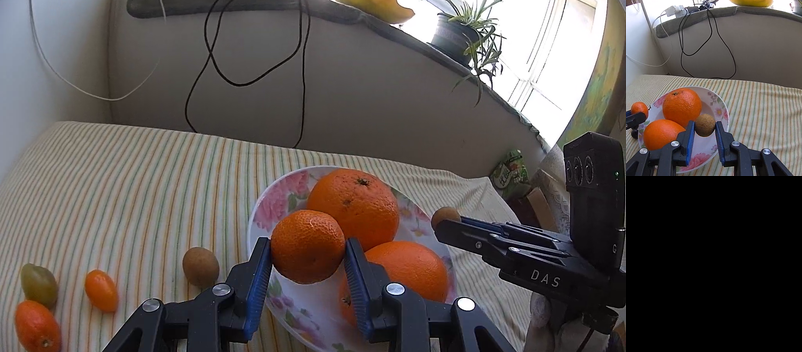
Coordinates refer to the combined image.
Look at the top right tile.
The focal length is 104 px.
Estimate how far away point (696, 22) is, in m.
0.331
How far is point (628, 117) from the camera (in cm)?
12.6
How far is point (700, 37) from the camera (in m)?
0.377
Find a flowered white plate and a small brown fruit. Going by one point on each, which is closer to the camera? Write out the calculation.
Flowered white plate: at (720, 107), depth ≈ 17.6 cm
Small brown fruit: at (705, 127), depth ≈ 10.6 cm
Depths: 10.6 < 17.6
Closer to the camera: small brown fruit
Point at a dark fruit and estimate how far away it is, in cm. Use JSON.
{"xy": [634, 133], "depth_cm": 19.0}
